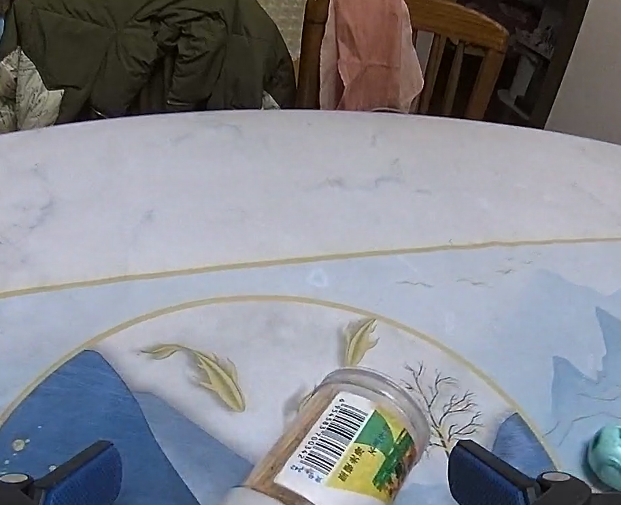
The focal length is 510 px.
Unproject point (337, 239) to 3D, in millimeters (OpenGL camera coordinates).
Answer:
(15, 8, -287)

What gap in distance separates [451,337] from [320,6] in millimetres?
786

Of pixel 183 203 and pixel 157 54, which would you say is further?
pixel 157 54

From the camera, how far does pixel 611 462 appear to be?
0.18m

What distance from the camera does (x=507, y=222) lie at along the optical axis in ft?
1.10

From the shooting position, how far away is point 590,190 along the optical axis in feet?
1.35

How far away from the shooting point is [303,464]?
5.22 inches

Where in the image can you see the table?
(222, 197)

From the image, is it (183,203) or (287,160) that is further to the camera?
(287,160)

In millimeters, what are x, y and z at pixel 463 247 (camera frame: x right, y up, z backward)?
(93, 5, -303)

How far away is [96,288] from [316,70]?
2.618ft

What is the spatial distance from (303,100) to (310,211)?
0.74 m

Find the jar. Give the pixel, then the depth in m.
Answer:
(337, 482), 0.130 m

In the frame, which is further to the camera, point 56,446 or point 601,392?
point 601,392

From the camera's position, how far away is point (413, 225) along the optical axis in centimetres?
31.0

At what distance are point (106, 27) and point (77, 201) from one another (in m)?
0.76

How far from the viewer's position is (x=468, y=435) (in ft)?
0.65

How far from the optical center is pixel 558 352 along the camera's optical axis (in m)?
0.24

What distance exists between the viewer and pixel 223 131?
370 mm
